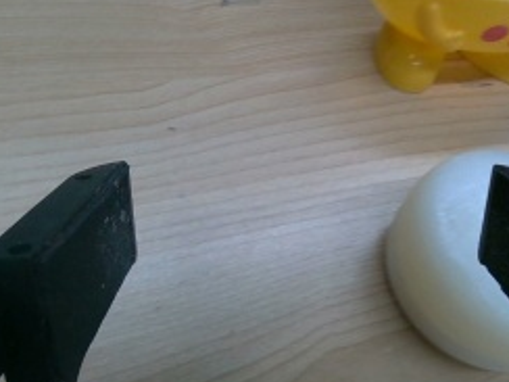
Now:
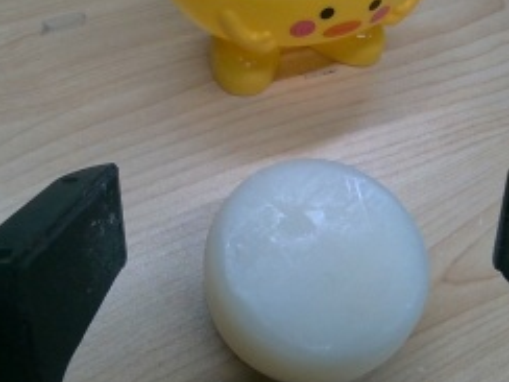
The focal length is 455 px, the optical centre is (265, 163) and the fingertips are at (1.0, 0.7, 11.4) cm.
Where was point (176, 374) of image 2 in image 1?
[352, 333]
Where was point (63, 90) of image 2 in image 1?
[242, 58]
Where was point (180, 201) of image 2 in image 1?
[351, 176]
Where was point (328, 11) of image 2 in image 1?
out of view
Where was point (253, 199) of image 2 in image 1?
[459, 178]
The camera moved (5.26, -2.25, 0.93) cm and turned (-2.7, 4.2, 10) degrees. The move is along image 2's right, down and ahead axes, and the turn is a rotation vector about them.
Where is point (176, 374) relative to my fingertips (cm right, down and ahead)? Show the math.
Match in image 1: (352, 333)
Lens distortion: small
Corrected for the turn = (352, 333) rotated by (2.7, -4.2, -10) degrees = (342, 293)
Shift in x = 342 − 176 = 166 px
Pixels from centre = 342 − 265 = 77 px
Depth = (focal length × move right − pixels from centre × move ahead) ÷ shift = (455 × 5.26 − 77 × 0.93) ÷ 166 = (2393.3 − 71.61) ÷ 166 = 2321.69 ÷ 166 = 14.0 cm
Right of the camera = (x − centre x) × depth ÷ focal length = (176 − 265) × 14.0 ÷ 455 = -2.7 cm
Down from the camera = (y − centre y) × depth ÷ focal length = (374 − 163) × 14.0 ÷ 455 = 6.5 cm
From the fingertips = (right, down, depth) − fingertips = (-2.7, 6.5, 14.0) − (1.0, 0.7, 11.4) = (-3.7, 5.8, 2.6) cm
Between the fingers? no
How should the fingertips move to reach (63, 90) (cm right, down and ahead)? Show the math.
Match in image 1: (242, 58)
Lens distortion: small
Corrected for the turn = (242, 58) rotated by (2.7, -4.2, -10) degrees = (188, 43)
Shift in x = 188 − 63 = 125 px
Pixels from centre = 188 − 265 = -77 px
Depth = (focal length × move right − pixels from centre × move ahead) ÷ shift = (455 × 5.26 − (-77) × 0.93) ÷ 125 = (2393.3 − (-71.61)) ÷ 125 = 2464.91 ÷ 125 = 19.7 cm
Right of the camera = (x − centre x) × depth ÷ focal length = (63 − 265) × 19.7 ÷ 455 = -8.7 cm
Down from the camera = (y − centre y) × depth ÷ focal length = (90 − 163) × 19.7 ÷ 455 = -3.2 cm
From the fingertips = (right, down, depth) − fingertips = (-8.7, -3.2, 19.7) − (1.0, 0.7, 11.4) = (-9.7, -3.9, 8.3) cm
Between the fingers? no
